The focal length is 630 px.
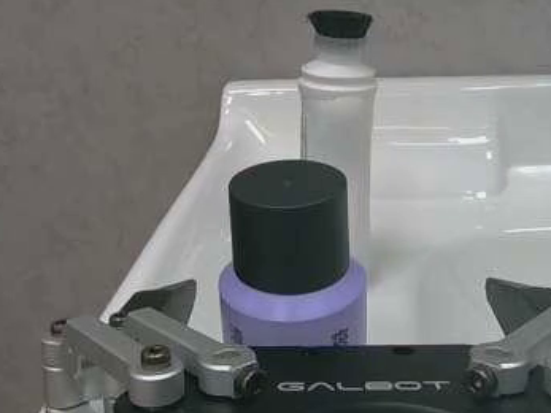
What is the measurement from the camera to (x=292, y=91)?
1.541 ft

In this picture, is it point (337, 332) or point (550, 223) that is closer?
point (337, 332)

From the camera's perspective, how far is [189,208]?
1.137ft

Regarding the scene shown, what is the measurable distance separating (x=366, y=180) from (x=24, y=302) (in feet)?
1.387

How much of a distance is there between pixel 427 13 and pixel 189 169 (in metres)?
0.233

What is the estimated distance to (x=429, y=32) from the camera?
0.460m

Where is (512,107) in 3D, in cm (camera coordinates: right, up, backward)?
(17.5, 7.4, -44.9)

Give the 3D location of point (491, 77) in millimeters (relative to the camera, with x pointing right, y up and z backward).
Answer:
(163, 98, -456)

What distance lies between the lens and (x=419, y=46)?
46.5 centimetres

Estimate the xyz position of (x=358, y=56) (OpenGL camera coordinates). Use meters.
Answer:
(0.040, 0.073, -0.297)

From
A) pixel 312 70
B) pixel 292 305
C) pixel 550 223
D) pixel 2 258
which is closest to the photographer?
pixel 292 305

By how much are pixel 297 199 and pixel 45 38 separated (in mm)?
404

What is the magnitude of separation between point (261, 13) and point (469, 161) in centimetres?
19.1

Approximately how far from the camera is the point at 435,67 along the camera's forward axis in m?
0.470

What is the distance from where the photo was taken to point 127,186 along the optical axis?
0.549 m

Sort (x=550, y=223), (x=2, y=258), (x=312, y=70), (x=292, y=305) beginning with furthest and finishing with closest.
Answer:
1. (x=2, y=258)
2. (x=550, y=223)
3. (x=312, y=70)
4. (x=292, y=305)

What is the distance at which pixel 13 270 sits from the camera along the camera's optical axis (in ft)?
1.977

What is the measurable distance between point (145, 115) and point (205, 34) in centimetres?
8.7

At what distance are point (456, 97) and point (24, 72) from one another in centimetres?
34.7

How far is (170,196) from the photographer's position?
21.58 inches

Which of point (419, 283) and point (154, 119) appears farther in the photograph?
point (154, 119)

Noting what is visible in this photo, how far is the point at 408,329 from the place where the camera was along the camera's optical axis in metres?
0.307

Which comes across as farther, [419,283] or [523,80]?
[523,80]
